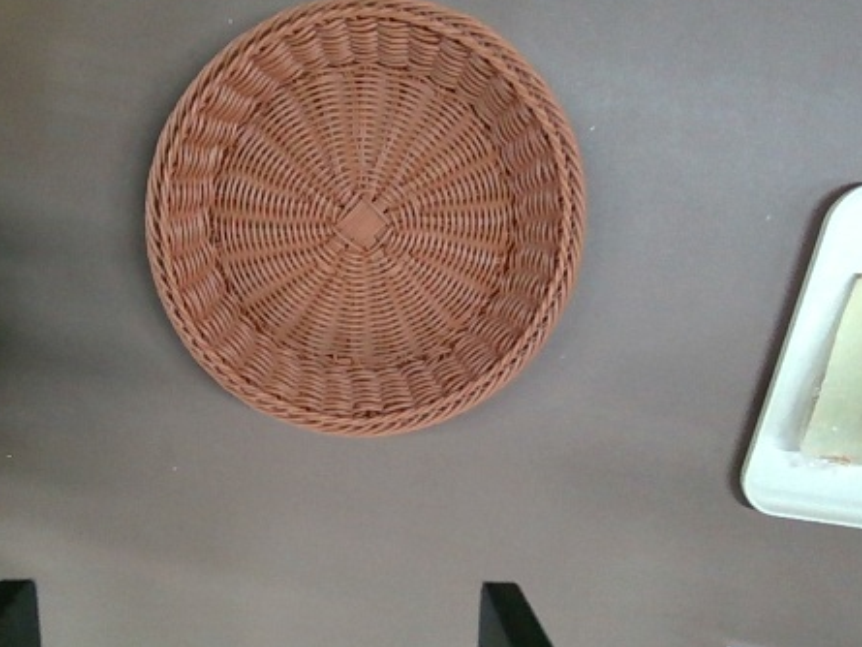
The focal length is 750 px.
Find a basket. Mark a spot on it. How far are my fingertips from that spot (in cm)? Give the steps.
Where the fingertips would meet: at (265, 593), depth ≈ 16.3 cm
Basket: at (365, 183), depth ≈ 53.2 cm
Ahead = object depth - fingertip depth = 53.2 - 16.3 = 36.9 cm
Right of the fingertips ≈ 4.3 cm
Down from the fingertips ≈ -17.3 cm
Total distance = sqrt(ahead^2 + right^2 + down^2) = sqrt(36.9^2 + 4.3^2 + (-17.3)^2) = 41.0 cm
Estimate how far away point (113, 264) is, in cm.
56.8
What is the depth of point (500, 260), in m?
0.547
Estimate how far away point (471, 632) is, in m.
0.649
